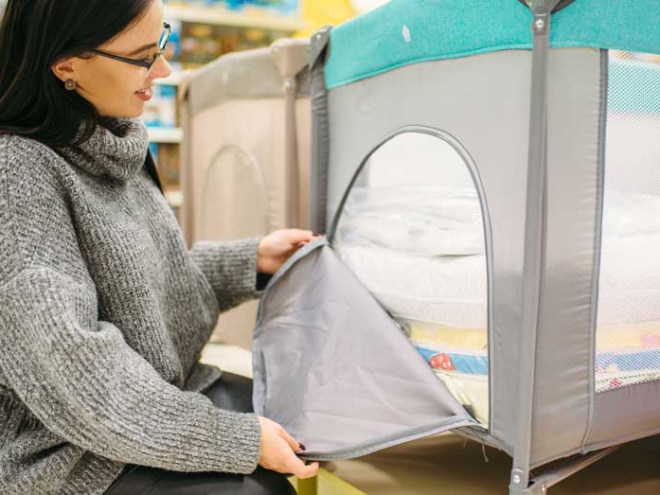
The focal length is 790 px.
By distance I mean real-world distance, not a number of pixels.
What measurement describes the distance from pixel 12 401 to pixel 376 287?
572 millimetres

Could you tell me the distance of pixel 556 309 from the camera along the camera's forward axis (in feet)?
3.28

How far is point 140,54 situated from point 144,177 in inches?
9.7

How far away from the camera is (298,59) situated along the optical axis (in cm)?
175

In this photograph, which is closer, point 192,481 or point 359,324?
point 192,481

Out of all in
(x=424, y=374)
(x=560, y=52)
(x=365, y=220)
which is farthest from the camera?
(x=365, y=220)

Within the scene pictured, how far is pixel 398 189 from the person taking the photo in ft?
4.35

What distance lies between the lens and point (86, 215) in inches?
41.0

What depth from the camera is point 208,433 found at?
3.30 ft

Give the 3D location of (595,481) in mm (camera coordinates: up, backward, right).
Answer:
(-415, -1377, 470)

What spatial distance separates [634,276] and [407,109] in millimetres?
422

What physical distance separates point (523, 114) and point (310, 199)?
65 centimetres

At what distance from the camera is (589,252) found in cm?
101

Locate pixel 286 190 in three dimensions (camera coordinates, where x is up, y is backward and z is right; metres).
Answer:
(0.13, -1.86, -0.10)

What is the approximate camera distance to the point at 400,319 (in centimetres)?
126

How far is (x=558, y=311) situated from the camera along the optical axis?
1.00m

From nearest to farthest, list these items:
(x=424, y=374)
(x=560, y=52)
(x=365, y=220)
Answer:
(x=560, y=52), (x=424, y=374), (x=365, y=220)

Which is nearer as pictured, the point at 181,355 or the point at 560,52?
the point at 560,52

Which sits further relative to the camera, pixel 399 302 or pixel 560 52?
pixel 399 302

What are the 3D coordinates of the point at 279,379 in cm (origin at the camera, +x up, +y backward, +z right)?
(-22, -129, -8)

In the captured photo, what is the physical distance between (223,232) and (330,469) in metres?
0.99

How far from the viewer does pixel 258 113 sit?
1.99 m

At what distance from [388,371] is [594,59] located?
0.52 m
